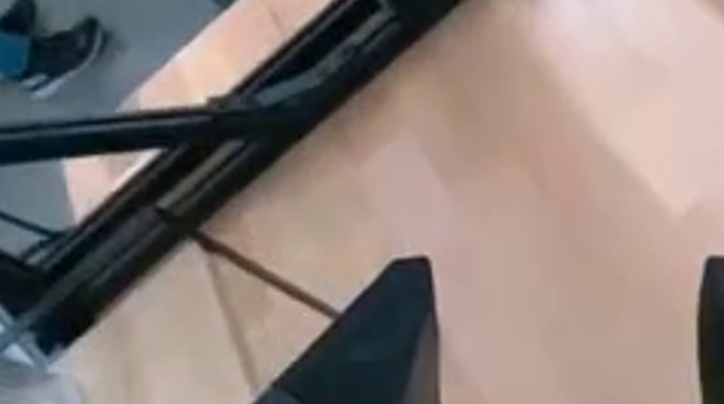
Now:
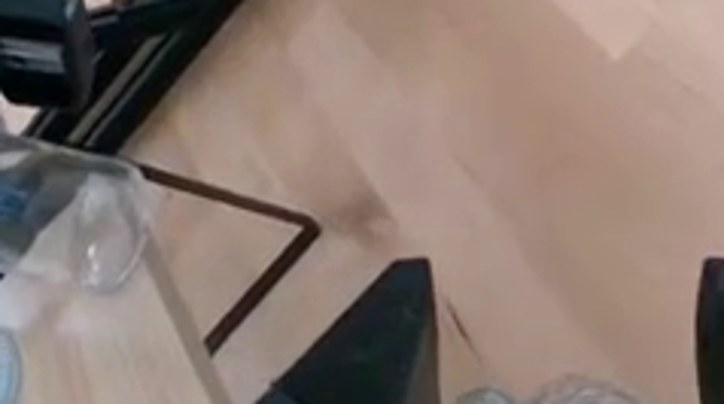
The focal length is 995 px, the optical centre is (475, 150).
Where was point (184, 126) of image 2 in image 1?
[251, 226]
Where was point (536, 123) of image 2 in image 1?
[594, 264]
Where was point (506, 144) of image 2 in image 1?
[563, 280]
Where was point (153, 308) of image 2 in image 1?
[233, 378]
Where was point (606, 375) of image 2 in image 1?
out of view
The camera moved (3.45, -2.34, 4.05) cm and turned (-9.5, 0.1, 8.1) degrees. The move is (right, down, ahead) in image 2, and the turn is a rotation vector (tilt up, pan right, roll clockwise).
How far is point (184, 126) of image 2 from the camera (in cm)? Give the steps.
Match in image 1: (251, 226)
Lens distortion: small
With the camera's turn undone = (251, 226) rotated by (9.5, -0.1, -8.1) degrees = (251, 92)
Shift in x = 251 - 184 = 67 px
Pixels from centre = 251 - 475 = -224 px
Depth = (focal length * move right - pixels from centre * move ahead) / shift = (995 * 3.45 - (-224) * 4.05) / 67 = (3432.75 - (-907.2)) / 67 = 4339.95 / 67 = 64.8 cm
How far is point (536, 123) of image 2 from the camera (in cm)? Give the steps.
Match in image 1: (594, 264)
Lens distortion: small
With the camera's turn undone = (594, 264) rotated by (9.5, -0.1, -8.1) degrees = (595, 81)
Shift in x = 595 - 536 = 59 px
Pixels from centre = 595 - 475 = 120 px
Depth = (focal length * move right - pixels from centre * move ahead) / shift = (995 * 3.45 - 120 * 4.05) / 59 = (3432.75 - 486) / 59 = 2946.75 / 59 = 49.9 cm
